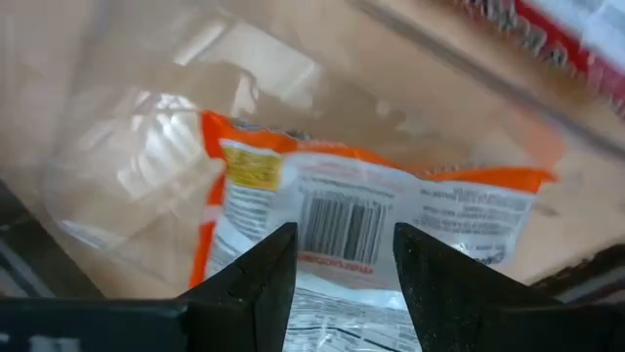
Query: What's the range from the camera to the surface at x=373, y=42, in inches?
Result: 5.9 in
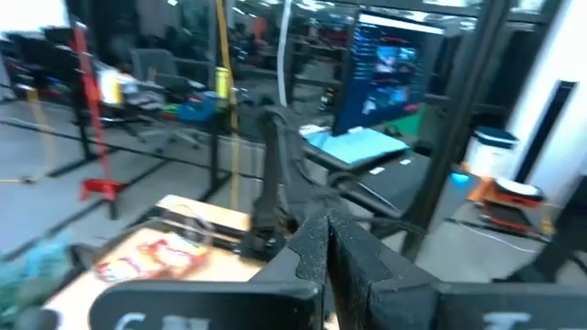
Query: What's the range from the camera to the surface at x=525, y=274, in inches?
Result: 26.2 in
